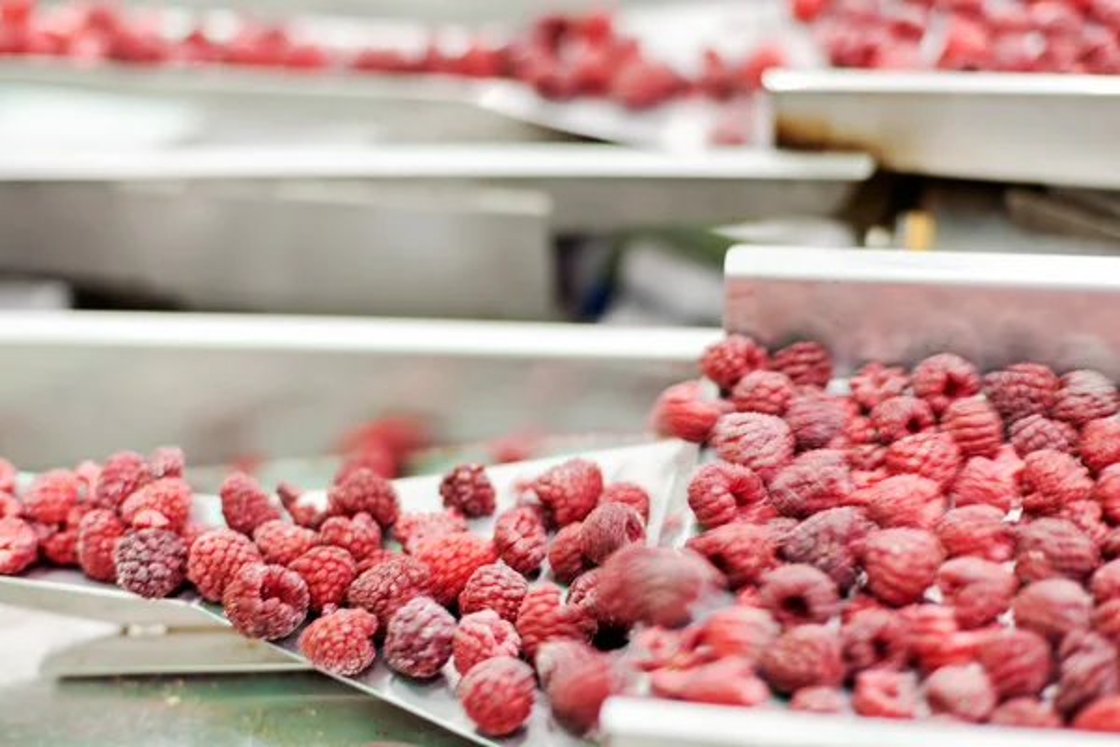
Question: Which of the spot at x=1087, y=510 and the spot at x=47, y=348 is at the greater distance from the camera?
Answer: spot at x=47, y=348

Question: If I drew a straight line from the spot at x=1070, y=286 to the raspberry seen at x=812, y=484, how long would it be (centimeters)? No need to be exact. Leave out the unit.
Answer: 9

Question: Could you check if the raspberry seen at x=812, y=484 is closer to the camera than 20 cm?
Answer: nope

